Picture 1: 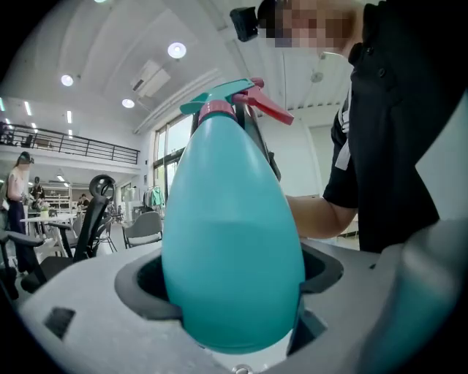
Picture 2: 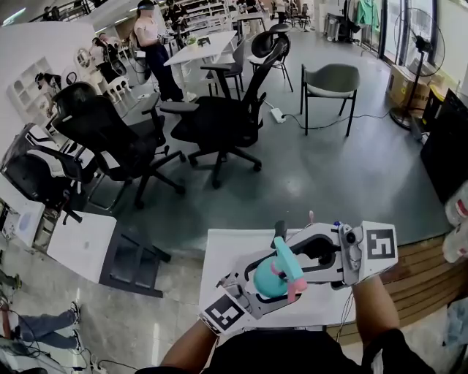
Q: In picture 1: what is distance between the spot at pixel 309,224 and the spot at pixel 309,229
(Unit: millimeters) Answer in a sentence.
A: The distance separating the spot at pixel 309,224 and the spot at pixel 309,229 is roughly 14 mm.
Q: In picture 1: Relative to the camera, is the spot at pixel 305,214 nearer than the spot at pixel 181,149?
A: yes
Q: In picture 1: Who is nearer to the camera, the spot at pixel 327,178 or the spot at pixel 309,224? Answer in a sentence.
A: Comparing the spot at pixel 327,178 with the spot at pixel 309,224, the nearer to the camera is the spot at pixel 309,224.
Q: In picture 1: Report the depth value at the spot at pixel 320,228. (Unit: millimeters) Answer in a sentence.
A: The camera sees the spot at pixel 320,228 at a depth of 219 mm.
